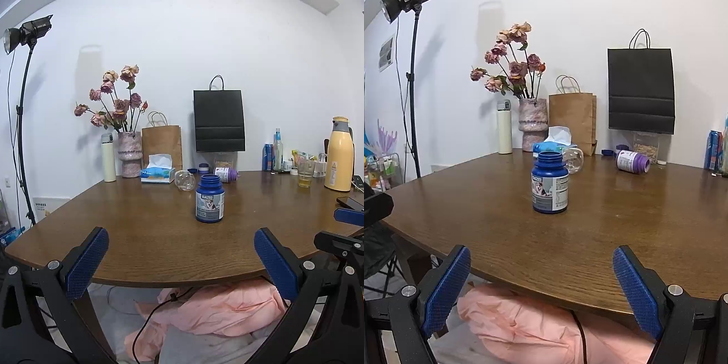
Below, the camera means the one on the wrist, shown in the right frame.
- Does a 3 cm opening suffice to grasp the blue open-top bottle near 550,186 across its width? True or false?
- False.
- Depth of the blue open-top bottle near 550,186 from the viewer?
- 344 mm.
